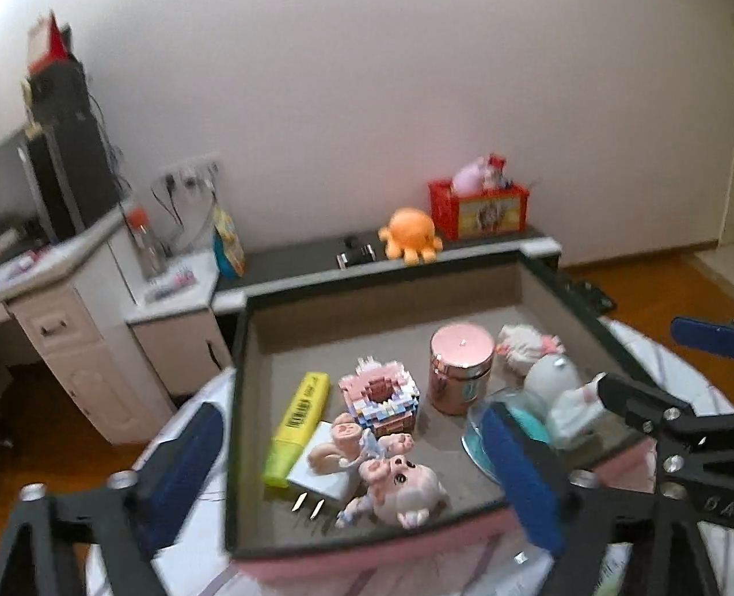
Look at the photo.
nearest to cam (the pink figurine @ (393,477)|the box @ (238,390)) - The pink figurine
the spot at pixel (61,397) z distance from camera - 1.181 m
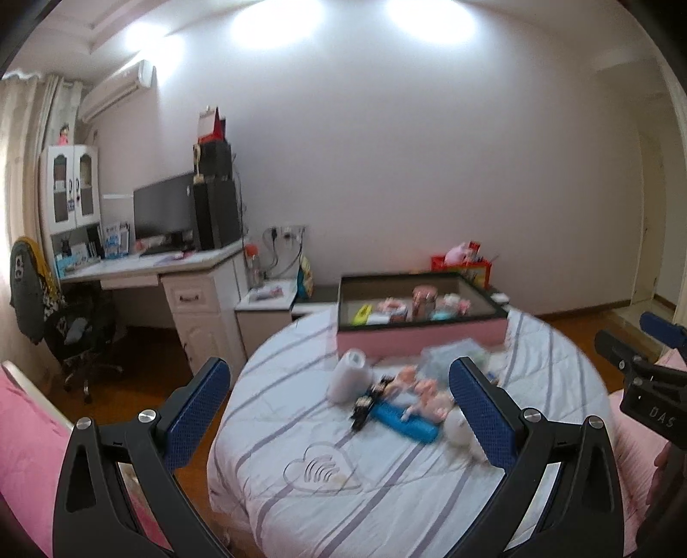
nearest to cam (the striped white cloth @ (386,472)|the blue flat case @ (401,426)) - The striped white cloth
the white roll @ (350,379) z distance from camera - 0.283 m
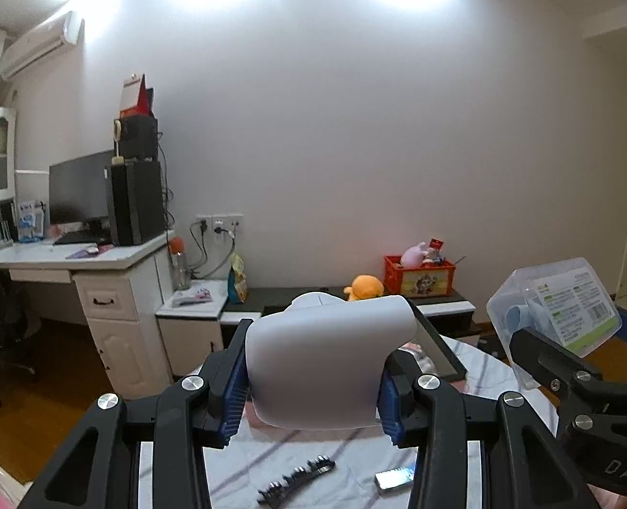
nearest to cam (the spot at pixel (407,184)|the striped cloth @ (314,500)) - The striped cloth @ (314,500)
the black hair clip @ (298,481) z distance from camera - 0.229 m
